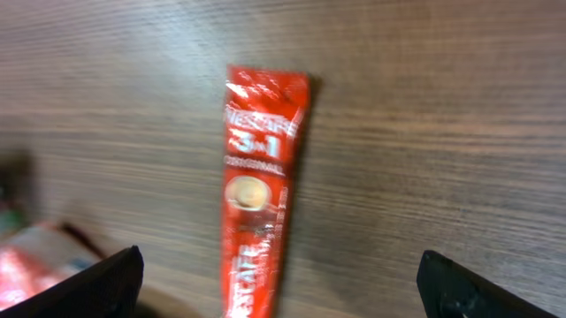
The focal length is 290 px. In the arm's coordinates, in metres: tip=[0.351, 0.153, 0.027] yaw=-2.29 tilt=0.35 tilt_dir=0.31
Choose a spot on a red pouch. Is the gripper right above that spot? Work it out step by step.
Red pouch: pixel (268, 94)
Spot straight below the gripper: (306, 213)
Offset right in the picture ≈ -0.015 m
Offset up in the picture ≈ 0.053 m
Picture right, in the arm's axes = (cos(yaw), sin(yaw)) = (cos(-2.29), sin(-2.29)) = (-0.659, -0.752)
Picture up, in the arm's axes = (-sin(yaw), cos(yaw)) = (0.752, -0.659)
Move = offset right * picture right + offset up * picture up = -0.015 * (-0.659, -0.752) + 0.053 * (0.752, -0.659) = (0.050, -0.024) m
Goal = tip + move = (0.351, 0.153) + (0.050, -0.024) = (0.401, 0.129) m
Length of the move = sqrt(0.050^2 + (-0.024)^2) = 0.055 m
Lined up (within 0.02 m)? 0.055 >= 0.02, so no
